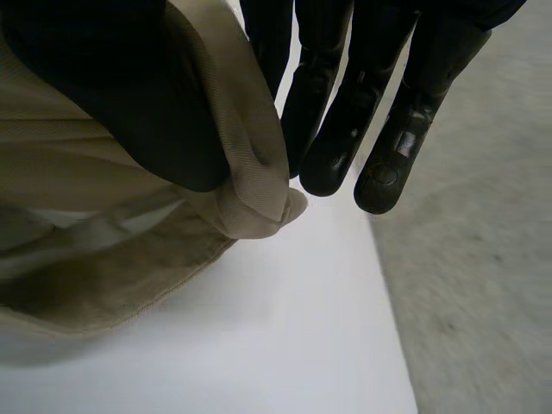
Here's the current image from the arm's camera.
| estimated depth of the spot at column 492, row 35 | 57.6 centimeters. |
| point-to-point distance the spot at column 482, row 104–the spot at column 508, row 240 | 22.8 centimeters. |
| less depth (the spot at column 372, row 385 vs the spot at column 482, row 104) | The spot at column 372, row 385. |
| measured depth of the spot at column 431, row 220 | 55.0 centimeters. |
